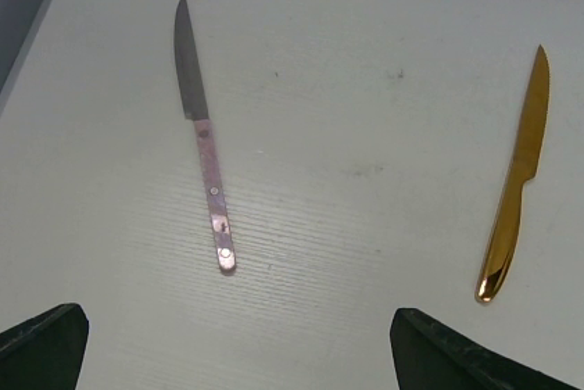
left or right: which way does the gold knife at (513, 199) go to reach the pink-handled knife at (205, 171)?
left
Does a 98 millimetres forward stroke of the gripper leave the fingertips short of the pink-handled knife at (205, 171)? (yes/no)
yes
